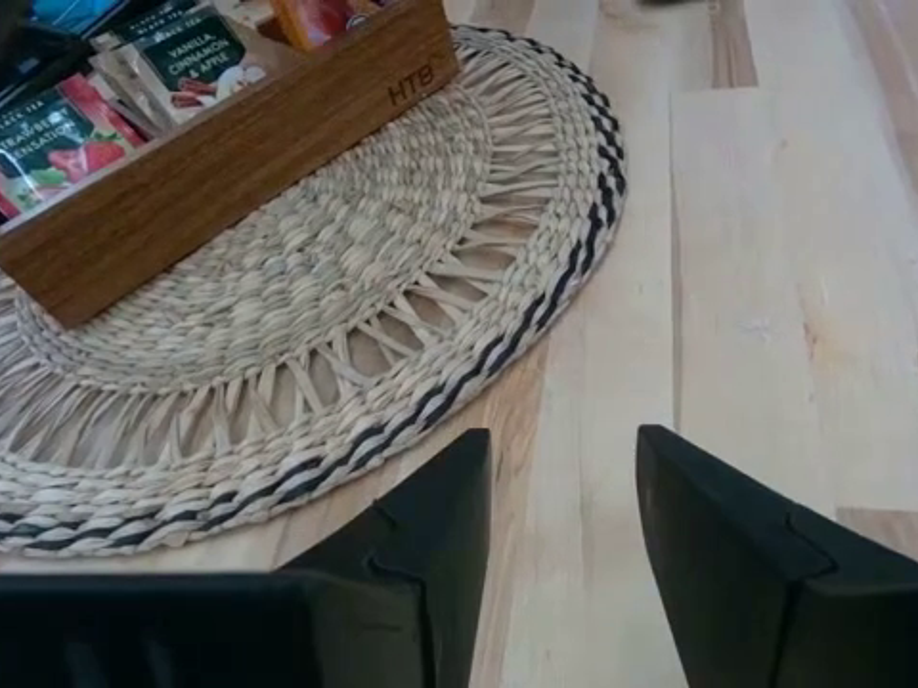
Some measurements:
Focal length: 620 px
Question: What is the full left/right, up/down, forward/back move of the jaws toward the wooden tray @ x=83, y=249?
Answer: The fingertips will meet the wooden tray after a gripper-frame move of 19 centimetres to the left, 1 centimetre up and 16 centimetres forward.

